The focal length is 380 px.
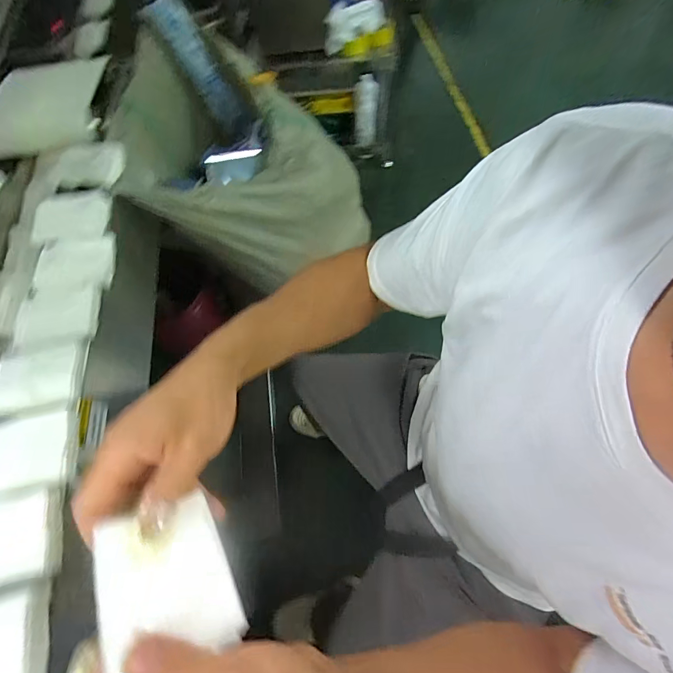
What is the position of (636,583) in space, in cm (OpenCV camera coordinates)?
(16.7, 13.8, 21.3)

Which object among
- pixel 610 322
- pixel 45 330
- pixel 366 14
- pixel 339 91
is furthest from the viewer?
pixel 339 91

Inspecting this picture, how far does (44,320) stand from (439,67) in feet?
6.57

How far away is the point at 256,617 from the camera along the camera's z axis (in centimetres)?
104.3

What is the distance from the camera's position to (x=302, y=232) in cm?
94.6

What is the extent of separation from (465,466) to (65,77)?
947 millimetres

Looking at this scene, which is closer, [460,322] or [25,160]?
[460,322]

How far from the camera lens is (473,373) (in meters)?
0.33

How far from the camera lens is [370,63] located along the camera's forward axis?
60.08 inches

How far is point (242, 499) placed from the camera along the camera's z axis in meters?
1.16

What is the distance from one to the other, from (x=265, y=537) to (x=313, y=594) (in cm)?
21.2

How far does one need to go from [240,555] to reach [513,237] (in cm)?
116.6

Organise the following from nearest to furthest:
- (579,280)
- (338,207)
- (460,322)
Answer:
1. (579,280)
2. (460,322)
3. (338,207)

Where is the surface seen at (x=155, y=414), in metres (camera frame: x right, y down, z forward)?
(-0.123, 0.054, 0.261)

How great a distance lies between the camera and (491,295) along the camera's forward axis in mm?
289

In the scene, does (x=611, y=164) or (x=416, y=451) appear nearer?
(x=611, y=164)

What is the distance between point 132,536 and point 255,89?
1.05 meters

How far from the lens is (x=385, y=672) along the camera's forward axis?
0.27m

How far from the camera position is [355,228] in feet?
3.65

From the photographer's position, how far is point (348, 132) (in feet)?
5.80

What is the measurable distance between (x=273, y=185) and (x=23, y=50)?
0.53 meters

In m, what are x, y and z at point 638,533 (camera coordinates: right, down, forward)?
(0.162, 0.105, 0.205)

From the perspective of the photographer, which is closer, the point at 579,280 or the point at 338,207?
the point at 579,280
